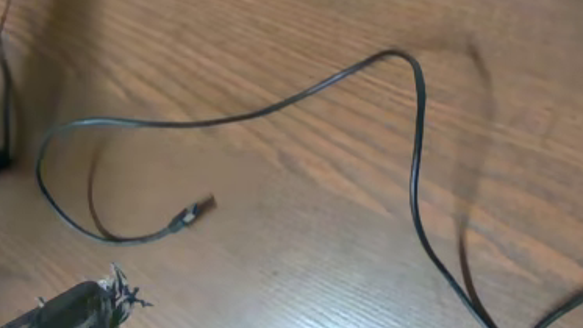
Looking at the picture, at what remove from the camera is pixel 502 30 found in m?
0.343

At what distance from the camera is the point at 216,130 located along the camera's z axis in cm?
43.3

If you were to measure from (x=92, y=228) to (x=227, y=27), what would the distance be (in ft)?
0.695

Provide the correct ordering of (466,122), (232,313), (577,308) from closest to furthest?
(577,308)
(466,122)
(232,313)

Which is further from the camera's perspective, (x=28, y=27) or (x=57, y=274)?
(x=28, y=27)

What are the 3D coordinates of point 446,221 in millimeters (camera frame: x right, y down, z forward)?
(106, 39, 339)

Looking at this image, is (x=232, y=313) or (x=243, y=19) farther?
(x=243, y=19)

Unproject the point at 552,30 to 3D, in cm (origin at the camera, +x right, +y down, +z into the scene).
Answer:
(18.1, -9.3, 32.8)

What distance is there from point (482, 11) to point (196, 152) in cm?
25.5

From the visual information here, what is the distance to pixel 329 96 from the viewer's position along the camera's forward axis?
1.292 feet

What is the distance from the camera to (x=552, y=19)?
1.080 feet

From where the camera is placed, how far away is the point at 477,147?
1.108 feet

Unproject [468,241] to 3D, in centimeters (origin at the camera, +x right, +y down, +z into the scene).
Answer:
(11.9, 5.2, 33.1)

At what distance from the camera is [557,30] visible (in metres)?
0.327

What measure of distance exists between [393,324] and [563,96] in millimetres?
192

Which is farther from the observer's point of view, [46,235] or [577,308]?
[46,235]

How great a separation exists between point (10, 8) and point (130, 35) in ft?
0.580

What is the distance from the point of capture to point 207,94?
0.444 metres

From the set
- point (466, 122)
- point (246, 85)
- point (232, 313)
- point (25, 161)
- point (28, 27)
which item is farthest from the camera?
point (28, 27)

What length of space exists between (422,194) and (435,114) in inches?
2.28

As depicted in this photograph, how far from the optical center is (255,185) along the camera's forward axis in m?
0.408

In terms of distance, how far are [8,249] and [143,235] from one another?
15.3cm

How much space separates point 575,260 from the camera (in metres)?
0.300
